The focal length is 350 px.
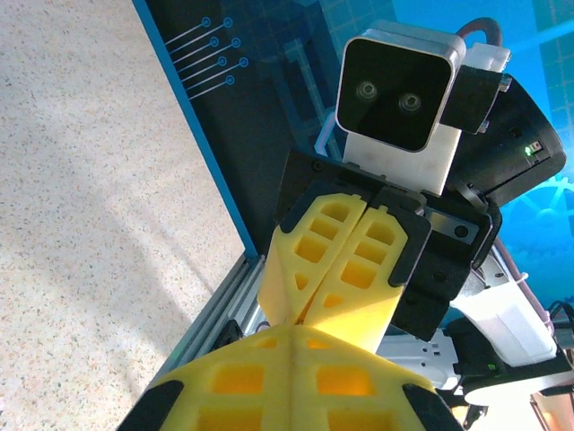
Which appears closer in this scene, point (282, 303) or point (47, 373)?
point (282, 303)

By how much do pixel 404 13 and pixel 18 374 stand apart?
69.2 cm

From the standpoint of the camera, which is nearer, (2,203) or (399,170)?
(399,170)

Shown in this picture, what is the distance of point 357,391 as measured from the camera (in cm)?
7.2

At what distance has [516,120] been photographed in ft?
0.633

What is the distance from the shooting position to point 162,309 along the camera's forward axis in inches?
18.21

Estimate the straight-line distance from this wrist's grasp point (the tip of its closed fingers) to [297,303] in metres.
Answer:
0.018

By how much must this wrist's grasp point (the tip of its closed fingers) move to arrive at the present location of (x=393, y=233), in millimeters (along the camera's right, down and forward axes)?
(40, -27, 42)

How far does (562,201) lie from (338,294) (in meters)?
0.712

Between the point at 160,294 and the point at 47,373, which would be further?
the point at 160,294

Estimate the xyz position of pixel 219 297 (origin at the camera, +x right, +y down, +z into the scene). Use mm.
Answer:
(-115, 140, 593)

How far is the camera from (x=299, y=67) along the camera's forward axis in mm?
643

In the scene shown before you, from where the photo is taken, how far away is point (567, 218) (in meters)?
0.639

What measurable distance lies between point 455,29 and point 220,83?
0.427m

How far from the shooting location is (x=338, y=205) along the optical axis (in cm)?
14.4

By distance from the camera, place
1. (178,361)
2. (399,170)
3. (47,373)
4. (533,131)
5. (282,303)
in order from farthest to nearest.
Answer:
(178,361)
(47,373)
(533,131)
(399,170)
(282,303)

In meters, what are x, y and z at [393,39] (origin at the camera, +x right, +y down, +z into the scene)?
(0.040, -0.065, 0.129)

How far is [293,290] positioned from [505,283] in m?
0.264

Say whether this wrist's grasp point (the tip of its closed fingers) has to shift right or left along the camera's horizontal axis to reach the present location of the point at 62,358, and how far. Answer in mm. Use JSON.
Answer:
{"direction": "left", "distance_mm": 213}

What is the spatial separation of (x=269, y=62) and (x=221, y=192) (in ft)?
0.880

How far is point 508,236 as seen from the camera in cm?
67.3

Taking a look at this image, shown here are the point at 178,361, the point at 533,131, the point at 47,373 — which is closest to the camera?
the point at 533,131

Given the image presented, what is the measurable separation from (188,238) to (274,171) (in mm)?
246

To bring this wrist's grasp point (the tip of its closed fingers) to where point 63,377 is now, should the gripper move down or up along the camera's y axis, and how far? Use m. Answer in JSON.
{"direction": "down", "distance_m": 0.117}

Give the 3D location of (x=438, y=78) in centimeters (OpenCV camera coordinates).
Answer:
(5.5, -5.0, 12.7)

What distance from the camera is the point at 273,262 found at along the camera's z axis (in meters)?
0.127

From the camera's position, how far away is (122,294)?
0.411 meters
